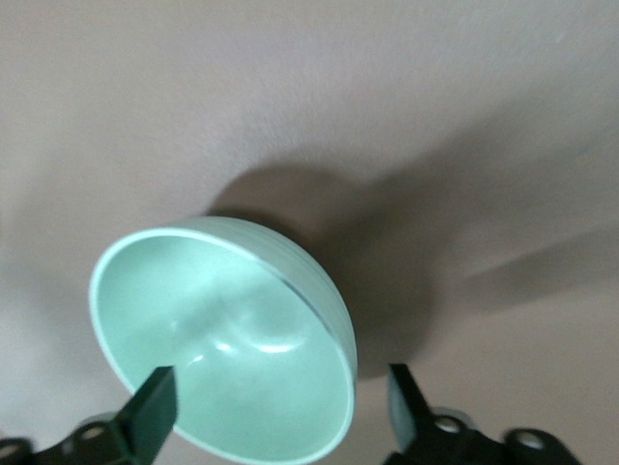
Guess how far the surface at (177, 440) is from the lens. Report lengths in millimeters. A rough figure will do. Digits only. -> 323
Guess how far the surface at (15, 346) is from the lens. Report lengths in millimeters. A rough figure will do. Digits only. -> 340
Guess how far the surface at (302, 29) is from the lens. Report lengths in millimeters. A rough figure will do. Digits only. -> 155
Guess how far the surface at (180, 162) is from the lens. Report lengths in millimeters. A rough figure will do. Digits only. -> 200
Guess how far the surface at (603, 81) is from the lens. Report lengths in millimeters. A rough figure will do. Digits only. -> 131
